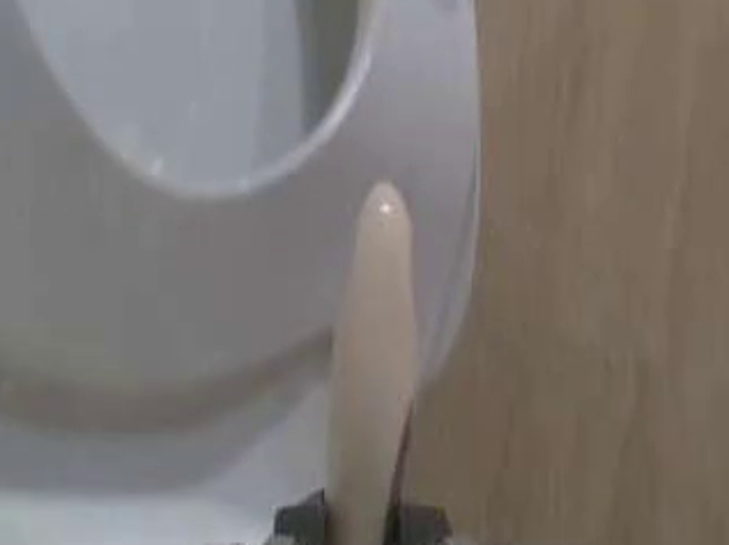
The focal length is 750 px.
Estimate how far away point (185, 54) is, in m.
0.401
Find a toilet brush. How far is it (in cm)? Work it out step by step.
Pixel: (371, 357)
Edges: (329, 396), (414, 399)
Apparent size = sqrt((414 - 329)**2 + (399 - 396)**2) = 85 px
Real size ~ 2.3 cm
Distance from the camera = focal length * real size / apparent size = 750 * 2.3 / 85 = 20.3 cm
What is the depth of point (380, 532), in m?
0.194
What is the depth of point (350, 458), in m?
0.197
